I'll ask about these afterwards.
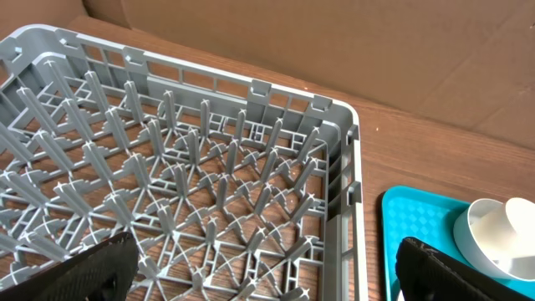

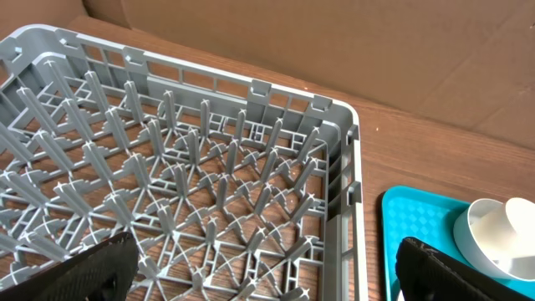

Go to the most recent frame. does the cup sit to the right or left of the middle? right
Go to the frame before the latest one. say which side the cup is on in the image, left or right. right
